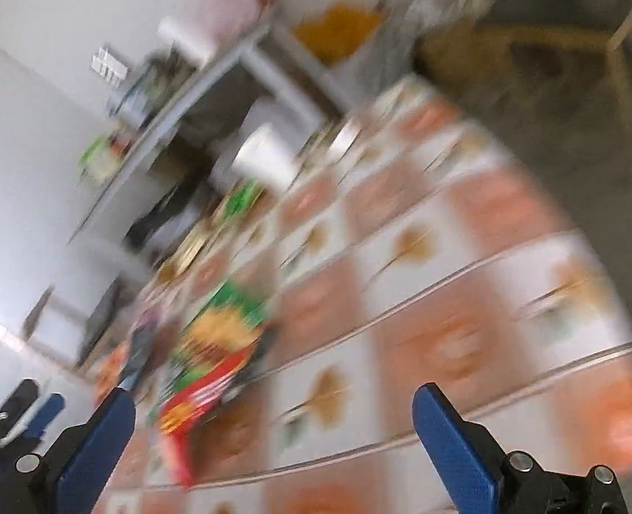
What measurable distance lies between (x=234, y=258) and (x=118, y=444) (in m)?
0.43

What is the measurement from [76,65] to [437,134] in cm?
281.9

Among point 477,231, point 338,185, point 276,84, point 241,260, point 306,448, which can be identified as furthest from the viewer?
point 276,84

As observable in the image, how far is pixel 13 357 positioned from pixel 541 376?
2324mm

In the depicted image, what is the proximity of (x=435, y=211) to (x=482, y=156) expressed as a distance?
0.09m

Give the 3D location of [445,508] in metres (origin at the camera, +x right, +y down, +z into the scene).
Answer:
(0.072, 0.124, 0.134)

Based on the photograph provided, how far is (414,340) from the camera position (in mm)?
221

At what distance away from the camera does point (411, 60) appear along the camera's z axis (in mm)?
1218

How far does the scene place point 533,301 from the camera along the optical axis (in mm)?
185

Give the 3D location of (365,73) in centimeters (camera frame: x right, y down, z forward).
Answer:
(25.2, -86.2, 146.2)

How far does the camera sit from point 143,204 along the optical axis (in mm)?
1887

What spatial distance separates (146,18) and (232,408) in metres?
2.52

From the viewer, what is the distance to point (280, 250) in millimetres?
425

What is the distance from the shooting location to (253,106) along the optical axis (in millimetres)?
1486

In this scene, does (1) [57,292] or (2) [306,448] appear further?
(1) [57,292]

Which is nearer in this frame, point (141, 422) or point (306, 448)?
point (306, 448)

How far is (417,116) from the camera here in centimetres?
41.5

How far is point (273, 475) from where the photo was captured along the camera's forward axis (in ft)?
0.70

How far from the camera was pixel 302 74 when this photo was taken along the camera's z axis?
5.063 ft

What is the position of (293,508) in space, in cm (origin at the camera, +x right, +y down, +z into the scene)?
(-1.0, 16.5, 18.6)

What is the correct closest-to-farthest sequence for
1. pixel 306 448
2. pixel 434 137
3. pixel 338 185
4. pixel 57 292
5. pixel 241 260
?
pixel 306 448, pixel 434 137, pixel 338 185, pixel 241 260, pixel 57 292

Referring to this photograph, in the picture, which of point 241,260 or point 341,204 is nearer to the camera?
point 341,204

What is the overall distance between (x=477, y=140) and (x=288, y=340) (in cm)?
28.3
